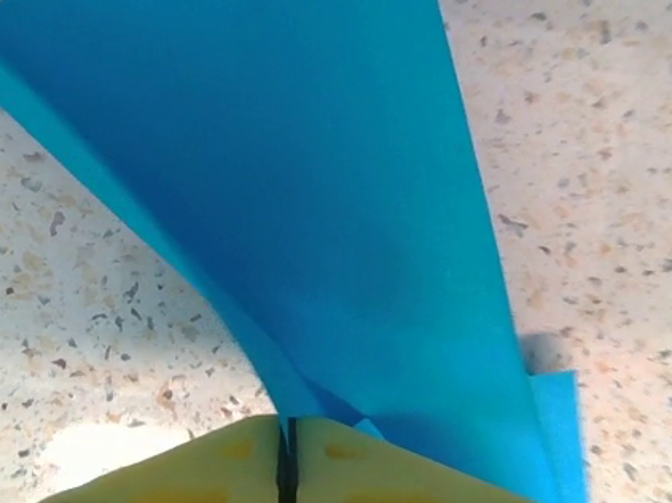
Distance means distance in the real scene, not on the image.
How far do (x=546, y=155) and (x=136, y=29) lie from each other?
3.47 inches

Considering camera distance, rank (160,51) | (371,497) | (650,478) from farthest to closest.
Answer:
(650,478)
(160,51)
(371,497)

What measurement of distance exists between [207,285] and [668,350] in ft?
0.336

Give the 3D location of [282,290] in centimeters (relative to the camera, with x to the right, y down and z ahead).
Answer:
(-1.1, 0.8, 13.0)

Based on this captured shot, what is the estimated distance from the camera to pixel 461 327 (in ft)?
0.444

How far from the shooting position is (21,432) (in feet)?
0.416

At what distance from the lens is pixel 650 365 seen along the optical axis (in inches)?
5.70

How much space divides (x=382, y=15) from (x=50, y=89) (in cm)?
6.8

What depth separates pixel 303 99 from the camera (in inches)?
4.83

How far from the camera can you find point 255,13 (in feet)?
0.389

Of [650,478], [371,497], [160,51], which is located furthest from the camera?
[650,478]

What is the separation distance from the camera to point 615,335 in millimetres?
142

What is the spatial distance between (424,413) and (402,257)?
3.5 cm

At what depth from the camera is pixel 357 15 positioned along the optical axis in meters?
0.121

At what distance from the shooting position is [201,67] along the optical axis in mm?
119

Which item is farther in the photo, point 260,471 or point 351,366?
point 351,366

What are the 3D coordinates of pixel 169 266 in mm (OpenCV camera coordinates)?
(-34, 3, 126)

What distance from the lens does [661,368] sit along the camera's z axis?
0.145 m

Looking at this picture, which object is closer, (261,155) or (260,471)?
(260,471)

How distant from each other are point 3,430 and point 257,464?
8.1 cm

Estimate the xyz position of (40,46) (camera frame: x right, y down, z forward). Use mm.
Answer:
(-58, -40, 115)

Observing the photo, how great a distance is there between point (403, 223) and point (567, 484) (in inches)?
2.81

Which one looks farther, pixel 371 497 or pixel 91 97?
pixel 91 97
